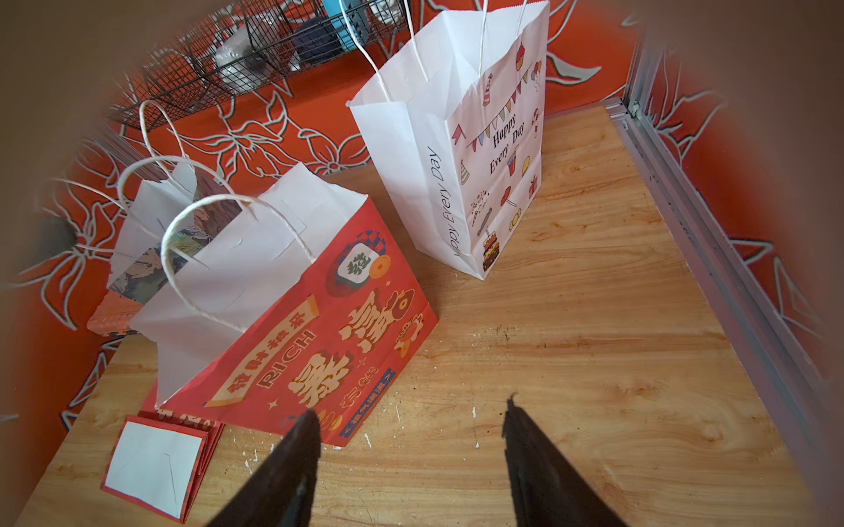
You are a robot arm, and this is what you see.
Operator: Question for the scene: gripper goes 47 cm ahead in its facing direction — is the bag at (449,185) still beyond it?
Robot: No.
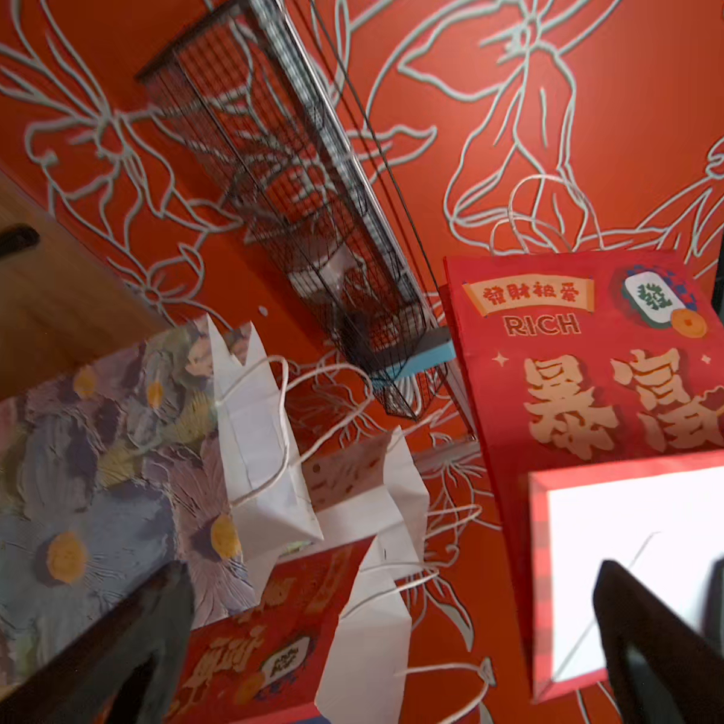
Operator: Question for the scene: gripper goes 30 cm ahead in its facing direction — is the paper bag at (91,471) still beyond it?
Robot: No.
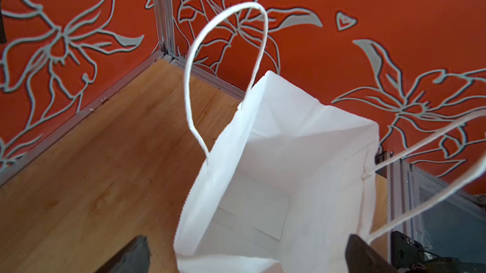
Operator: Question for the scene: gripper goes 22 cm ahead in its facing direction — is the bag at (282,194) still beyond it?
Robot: Yes.
